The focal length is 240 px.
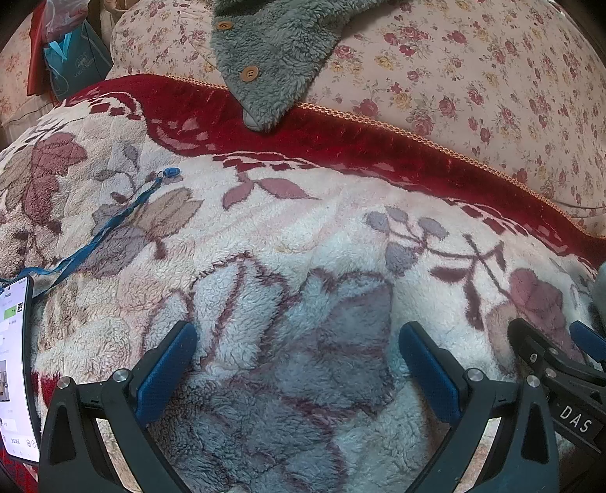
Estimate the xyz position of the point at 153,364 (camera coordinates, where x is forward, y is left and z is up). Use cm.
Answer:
(6.8, 5.5, -4.3)

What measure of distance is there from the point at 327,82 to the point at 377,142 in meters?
0.107

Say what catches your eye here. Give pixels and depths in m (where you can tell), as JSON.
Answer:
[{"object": "fleece blanket", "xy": [280, 240], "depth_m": 0.149}, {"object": "blue lanyard", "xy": [104, 232], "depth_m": 0.150}, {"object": "lit phone", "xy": [13, 365]}, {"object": "floral quilt", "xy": [475, 68]}]

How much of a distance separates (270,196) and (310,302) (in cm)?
10.6

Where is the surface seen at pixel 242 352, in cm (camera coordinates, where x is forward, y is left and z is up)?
(9.6, 2.6, -4.7)

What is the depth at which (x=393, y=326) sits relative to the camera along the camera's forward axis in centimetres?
10.5

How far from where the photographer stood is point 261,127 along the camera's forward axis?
0.279 metres

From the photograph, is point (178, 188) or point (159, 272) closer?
point (159, 272)

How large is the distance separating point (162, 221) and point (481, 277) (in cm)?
24.4

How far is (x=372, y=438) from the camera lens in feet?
0.223

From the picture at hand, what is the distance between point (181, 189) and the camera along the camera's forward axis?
0.688 feet

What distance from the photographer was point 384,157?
274 mm

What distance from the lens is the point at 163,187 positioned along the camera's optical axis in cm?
21.5

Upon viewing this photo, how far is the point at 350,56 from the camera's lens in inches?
9.86

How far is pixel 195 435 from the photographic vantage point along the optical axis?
2.65 inches

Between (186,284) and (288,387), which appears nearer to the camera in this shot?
(288,387)

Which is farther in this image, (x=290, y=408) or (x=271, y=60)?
(x=271, y=60)
